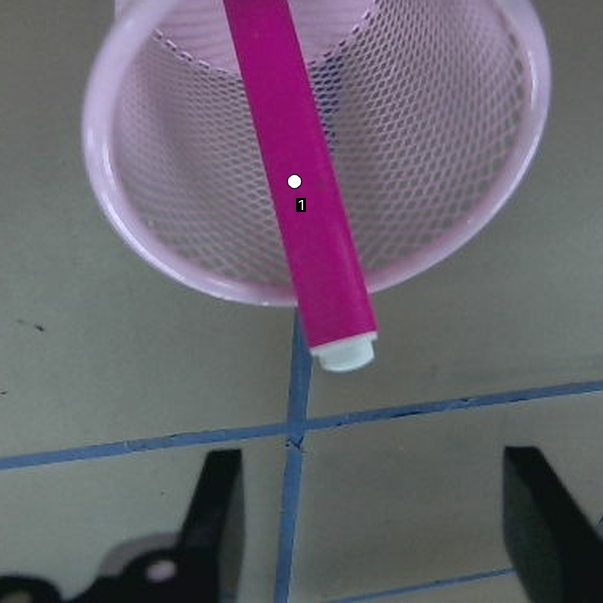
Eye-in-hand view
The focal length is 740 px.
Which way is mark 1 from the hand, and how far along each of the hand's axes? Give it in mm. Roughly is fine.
17 millimetres left, then 66 millimetres up, then 1 millimetre back
